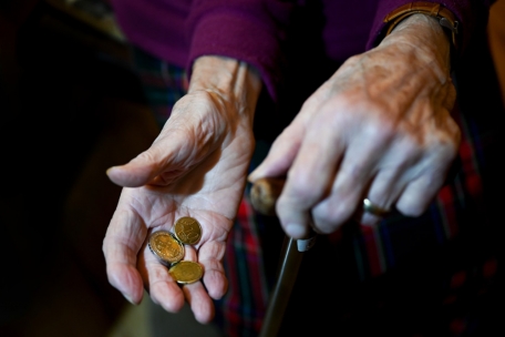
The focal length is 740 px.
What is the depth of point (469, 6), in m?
0.472
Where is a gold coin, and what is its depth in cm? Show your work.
Location: (166, 247)
Endpoints: (151, 234), (179, 259)
Size in the image = √((179 − 151)² + (259 − 234)²) = 38 px
Physical size ≈ 2.5 cm
Depth = focal length × physical size ÷ size in the image = 740 × 2.5 ÷ 38 = 48.7 cm
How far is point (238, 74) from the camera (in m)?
0.542
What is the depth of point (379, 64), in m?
0.410
